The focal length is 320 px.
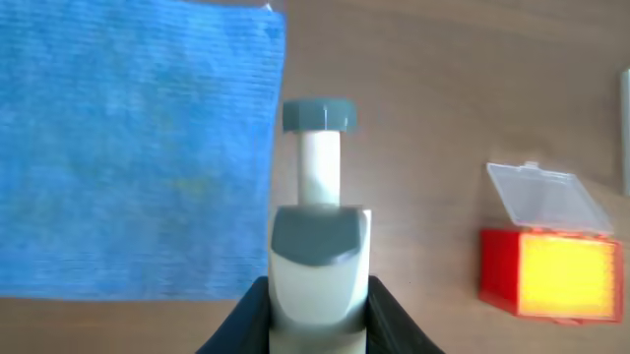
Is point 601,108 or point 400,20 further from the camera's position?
point 601,108

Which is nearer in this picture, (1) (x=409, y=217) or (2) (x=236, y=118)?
(2) (x=236, y=118)

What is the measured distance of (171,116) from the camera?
0.327 meters

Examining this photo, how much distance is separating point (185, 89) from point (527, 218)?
0.405 meters

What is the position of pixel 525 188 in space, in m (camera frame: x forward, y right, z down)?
(0.389, 0.267, 0.013)

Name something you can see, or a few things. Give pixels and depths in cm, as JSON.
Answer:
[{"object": "tip box", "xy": [551, 275], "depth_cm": 32.2}, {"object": "cloth", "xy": [129, 147], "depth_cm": 31.6}]

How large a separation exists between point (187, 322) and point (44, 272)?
0.137m

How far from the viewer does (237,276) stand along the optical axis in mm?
322

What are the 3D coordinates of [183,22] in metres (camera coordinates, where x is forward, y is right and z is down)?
(0.340, -0.133, -0.167)

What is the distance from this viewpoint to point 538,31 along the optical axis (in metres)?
0.424

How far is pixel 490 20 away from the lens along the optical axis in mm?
413

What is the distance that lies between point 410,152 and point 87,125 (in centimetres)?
34.3

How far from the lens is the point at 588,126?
42.1 cm

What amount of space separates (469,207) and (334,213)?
0.349 meters

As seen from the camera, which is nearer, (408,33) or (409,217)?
(409,217)

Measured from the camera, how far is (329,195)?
84 mm

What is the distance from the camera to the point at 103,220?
30.5 cm

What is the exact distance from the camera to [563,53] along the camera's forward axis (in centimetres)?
42.7
